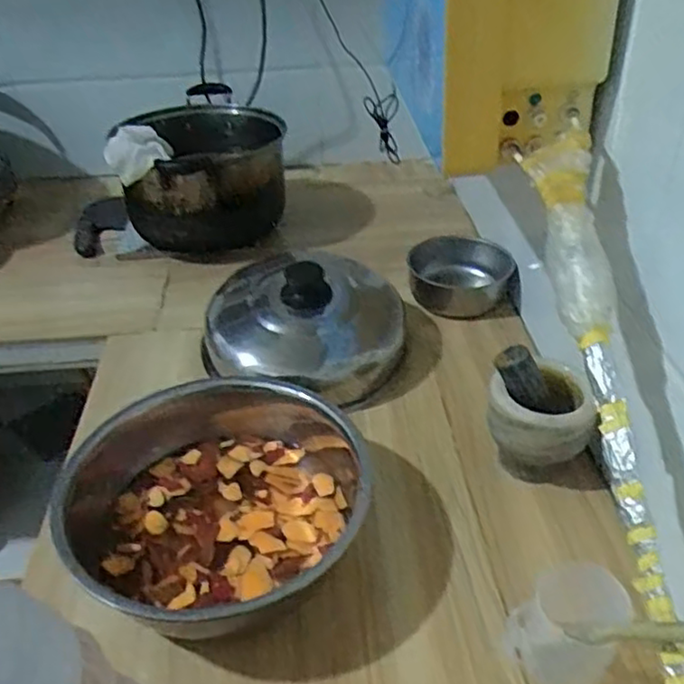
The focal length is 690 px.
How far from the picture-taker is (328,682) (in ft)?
1.85

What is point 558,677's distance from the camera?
547mm

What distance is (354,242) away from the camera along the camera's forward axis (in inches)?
45.39

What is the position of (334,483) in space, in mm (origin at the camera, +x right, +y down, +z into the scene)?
(-7, 144, 697)

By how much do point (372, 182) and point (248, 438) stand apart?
0.76 m

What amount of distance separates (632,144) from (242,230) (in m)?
0.65

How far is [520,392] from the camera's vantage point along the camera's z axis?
678mm

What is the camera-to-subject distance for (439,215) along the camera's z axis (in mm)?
1187

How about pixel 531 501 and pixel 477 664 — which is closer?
pixel 477 664

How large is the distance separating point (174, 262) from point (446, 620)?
27.85 inches

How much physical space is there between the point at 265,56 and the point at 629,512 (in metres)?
1.03

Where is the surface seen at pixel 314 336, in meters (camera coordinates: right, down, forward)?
(-0.033, -0.007, 0.826)

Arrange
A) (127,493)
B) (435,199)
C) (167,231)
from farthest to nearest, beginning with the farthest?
(435,199), (167,231), (127,493)

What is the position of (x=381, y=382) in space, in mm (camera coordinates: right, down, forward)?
(49, 50, 851)

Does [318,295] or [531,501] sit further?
[318,295]

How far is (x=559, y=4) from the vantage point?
1.926ft

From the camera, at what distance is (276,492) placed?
688mm

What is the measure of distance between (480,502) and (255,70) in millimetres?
907

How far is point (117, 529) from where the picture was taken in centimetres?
66.5

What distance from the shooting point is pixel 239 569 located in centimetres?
61.8

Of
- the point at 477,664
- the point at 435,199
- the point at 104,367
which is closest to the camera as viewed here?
the point at 477,664

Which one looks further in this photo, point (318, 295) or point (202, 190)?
point (202, 190)

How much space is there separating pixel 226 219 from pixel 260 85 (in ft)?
1.14
